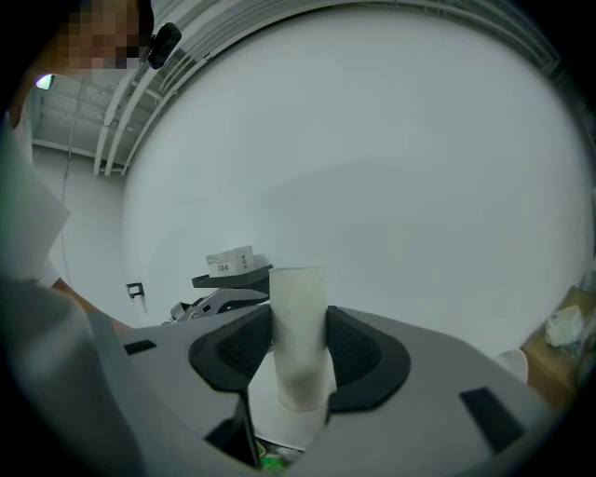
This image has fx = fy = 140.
The camera's distance to the empty cardboard tube seen at (x=298, y=336) comes out to 94 millimetres.
In camera coordinates, point (x=185, y=302) has a depth of 422 millimetres.
The 3D distance between point (x=200, y=198) and point (x=212, y=165) comes to 110 millimetres.
